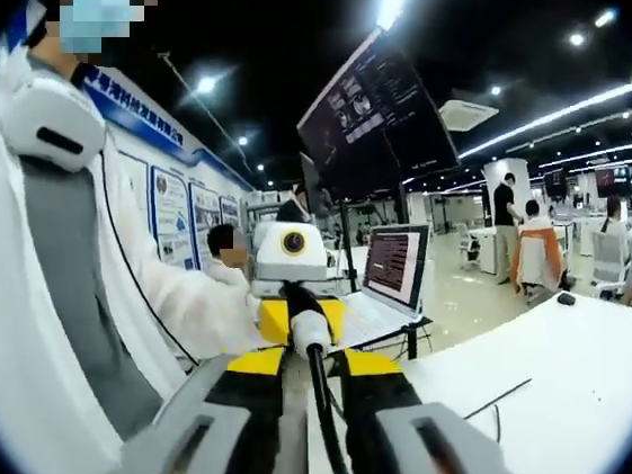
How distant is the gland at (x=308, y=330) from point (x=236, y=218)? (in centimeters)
Approximately 378.7 centimeters.
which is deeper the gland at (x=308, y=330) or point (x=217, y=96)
Point (x=217, y=96).
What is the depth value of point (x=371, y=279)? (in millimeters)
Approximately 806 millimeters.
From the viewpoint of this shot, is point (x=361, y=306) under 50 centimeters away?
No.
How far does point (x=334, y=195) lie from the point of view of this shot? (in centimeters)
Approximately 89.4 centimeters.
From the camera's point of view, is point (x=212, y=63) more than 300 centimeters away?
No.
